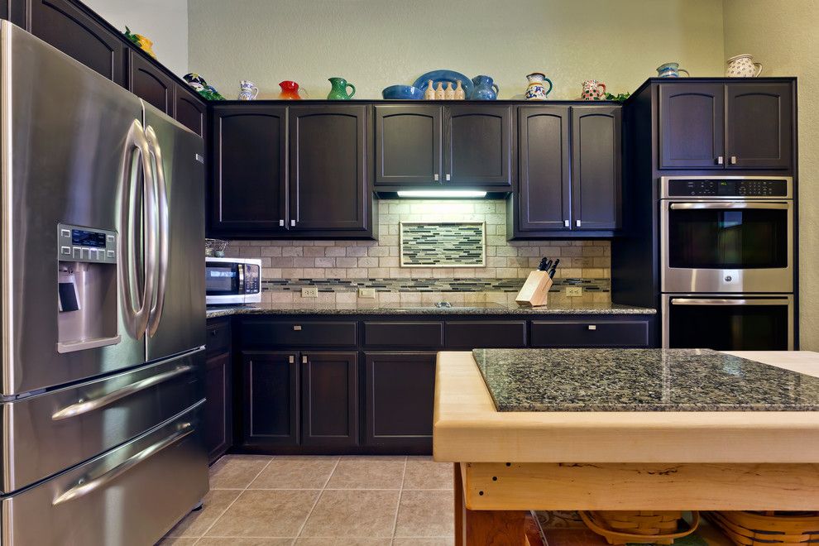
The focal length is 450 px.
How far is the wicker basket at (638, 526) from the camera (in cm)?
82.0
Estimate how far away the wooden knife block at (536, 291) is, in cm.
293.2
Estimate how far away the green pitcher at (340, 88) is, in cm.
306.8
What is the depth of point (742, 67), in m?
2.744
